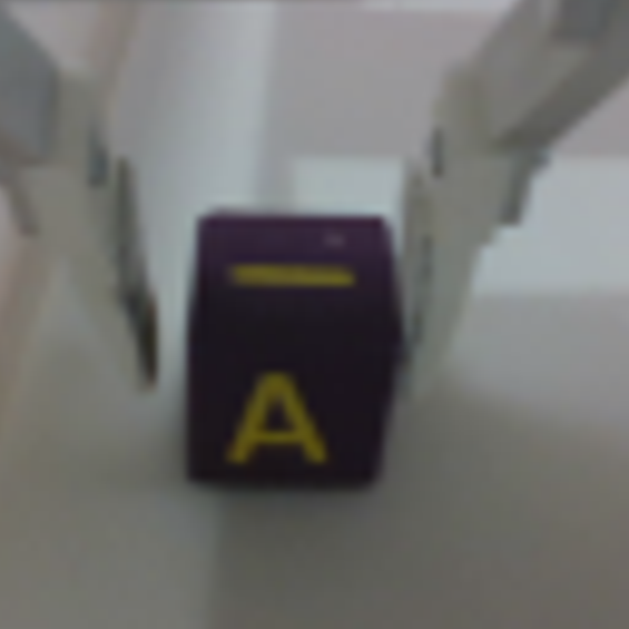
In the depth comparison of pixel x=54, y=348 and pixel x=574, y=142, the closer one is pixel x=54, y=348.
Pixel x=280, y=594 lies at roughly 16.9 centimetres from the camera.
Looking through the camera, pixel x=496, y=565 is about 17.5 centimetres away.
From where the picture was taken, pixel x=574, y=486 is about 18.7 centimetres away.
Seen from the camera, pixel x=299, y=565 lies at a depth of 17.3 centimetres.
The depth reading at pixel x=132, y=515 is 17.8 centimetres.
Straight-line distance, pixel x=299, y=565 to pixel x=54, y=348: 6.8 centimetres.
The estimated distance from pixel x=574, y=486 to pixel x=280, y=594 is 5.8 centimetres.
